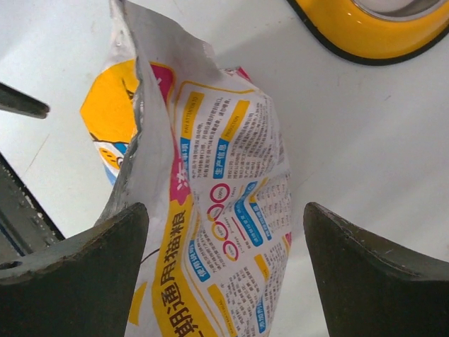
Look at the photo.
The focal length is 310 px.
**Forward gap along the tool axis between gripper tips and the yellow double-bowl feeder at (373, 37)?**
The axial distance from the jaws to the yellow double-bowl feeder at (373, 37) is 25.8 centimetres.

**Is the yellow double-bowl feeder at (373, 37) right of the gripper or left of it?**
Relative to the end effector, the yellow double-bowl feeder at (373, 37) falls on the right.

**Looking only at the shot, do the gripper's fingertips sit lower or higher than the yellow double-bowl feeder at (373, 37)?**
The gripper's fingertips are lower in the shot.

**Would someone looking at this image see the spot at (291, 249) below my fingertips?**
Yes.

